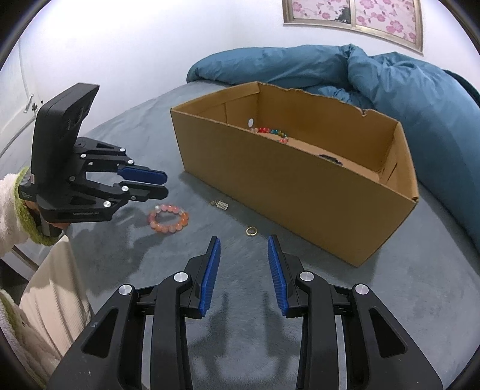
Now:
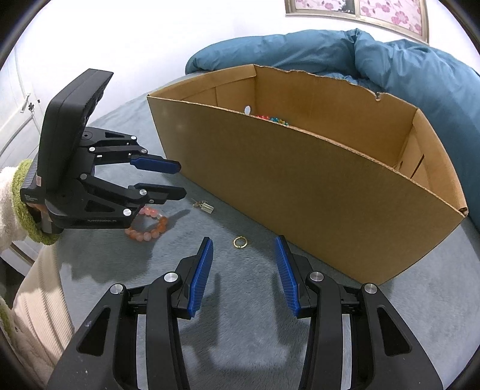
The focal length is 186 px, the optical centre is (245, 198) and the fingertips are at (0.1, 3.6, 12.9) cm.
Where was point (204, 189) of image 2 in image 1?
[218, 190]
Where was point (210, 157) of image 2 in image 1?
[226, 165]
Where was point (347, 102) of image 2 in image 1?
[338, 117]
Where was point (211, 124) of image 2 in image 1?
[223, 137]
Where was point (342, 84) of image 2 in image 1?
[333, 102]
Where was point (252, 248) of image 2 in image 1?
[261, 235]
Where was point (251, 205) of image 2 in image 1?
[259, 202]
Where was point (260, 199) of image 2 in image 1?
[267, 197]
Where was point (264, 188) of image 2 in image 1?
[270, 189]
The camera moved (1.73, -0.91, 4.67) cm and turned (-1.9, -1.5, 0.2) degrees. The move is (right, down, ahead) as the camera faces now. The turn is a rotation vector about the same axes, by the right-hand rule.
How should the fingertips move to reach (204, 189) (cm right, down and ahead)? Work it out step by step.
In image 1: (218, 190)
Lens distortion: small
With the camera's turn undone = (218, 190) rotated by (1.9, 1.5, -0.2) degrees = (223, 184)
Disparity in x = 223 - 204 = 19 px
Pixels from centre = 223 - 245 = -22 px
Depth = (focal length * move right - pixels from centre * move ahead) / disparity = (186 * 1.73 - (-22) * 4.67) / 19 = (321.78 - (-102.74)) / 19 = 424.52 / 19 = 22.3 cm
Right of the camera = (x - centre x) * depth / focal length = (204 - 245) * 22.3 / 186 = -4.9 cm
Down from the camera = (y - centre y) * depth / focal length = (189 - 198) * 22.3 / 186 = -1.1 cm
From the fingertips = (right, down, depth) - fingertips = (-4.9, -1.1, 22.3) - (0.1, 3.6, 12.9) = (-5.0, -4.7, 9.4) cm
Would closing now pinch that exact spot? no
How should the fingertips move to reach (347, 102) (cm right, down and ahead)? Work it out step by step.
In image 1: (338, 117)
Lens distortion: too large to triangulate
Estimated depth ≈ 22.2 cm
Right of the camera ≈ 15.6 cm
Down from the camera ≈ -14.5 cm
From the fingertips = (right, down, depth) - fingertips = (15.6, -14.5, 22.2) - (0.1, 3.6, 12.9) = (15.5, -18.1, 9.3) cm
Would closing now pinch that exact spot? no
